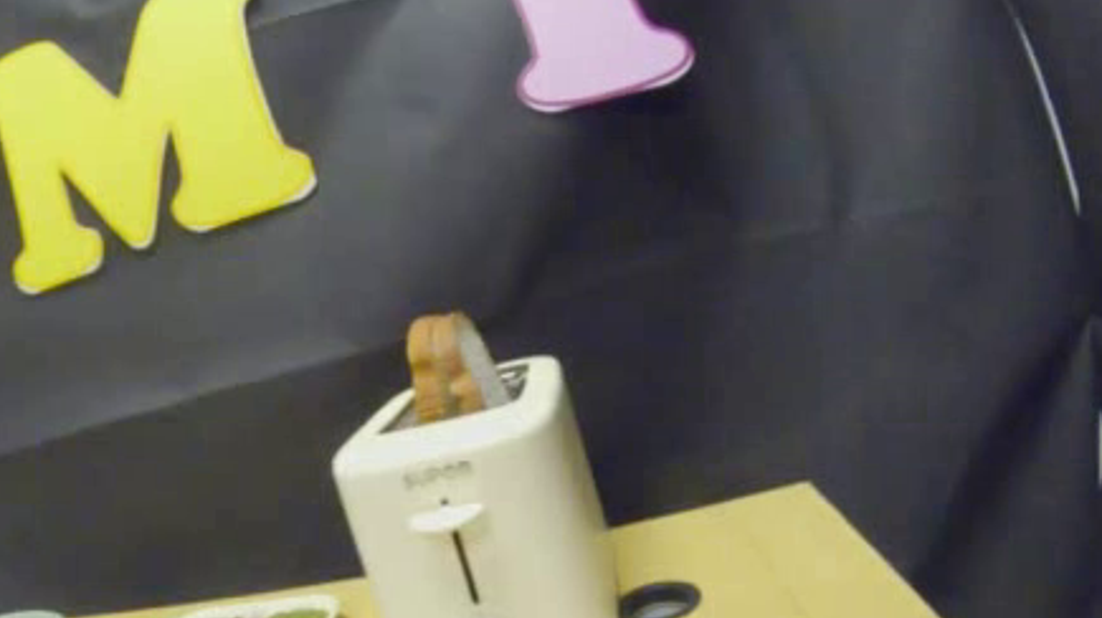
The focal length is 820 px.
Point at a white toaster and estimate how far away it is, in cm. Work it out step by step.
Position in the image: (469, 495)
Edge pixels: (366, 569), (599, 498)
Span in pixels = √((599 − 366)² + (569 − 498)²) = 244 px
Physical span ≈ 12.6 cm
Distance = focal length × physical span ÷ span in pixels = 820 × 12.6 ÷ 244 = 42.3 cm
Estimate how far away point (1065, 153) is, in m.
0.582
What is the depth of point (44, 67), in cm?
70.1
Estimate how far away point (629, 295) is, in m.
0.717
